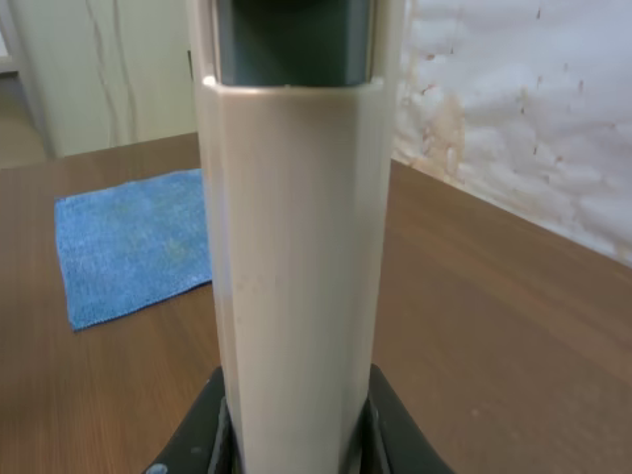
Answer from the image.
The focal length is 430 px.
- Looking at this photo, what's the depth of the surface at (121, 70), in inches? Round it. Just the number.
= 56
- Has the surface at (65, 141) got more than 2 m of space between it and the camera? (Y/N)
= N.
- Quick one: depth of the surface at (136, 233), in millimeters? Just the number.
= 498
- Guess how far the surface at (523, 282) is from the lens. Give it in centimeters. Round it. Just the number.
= 42
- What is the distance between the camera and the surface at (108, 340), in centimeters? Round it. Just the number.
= 35
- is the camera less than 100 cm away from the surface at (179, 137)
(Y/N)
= Y.
